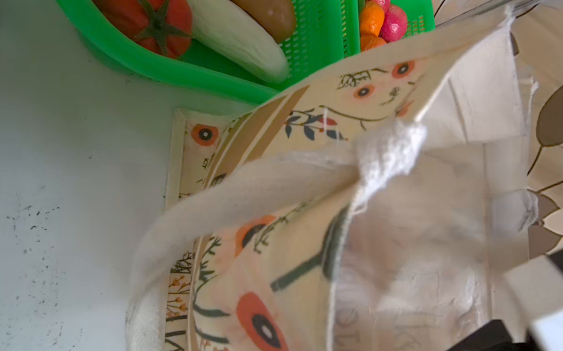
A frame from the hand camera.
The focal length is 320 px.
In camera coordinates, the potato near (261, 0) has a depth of 0.356 meters.
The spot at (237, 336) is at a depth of 0.136 meters.
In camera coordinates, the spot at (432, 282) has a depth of 0.272 meters.
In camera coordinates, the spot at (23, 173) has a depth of 0.259 meters.
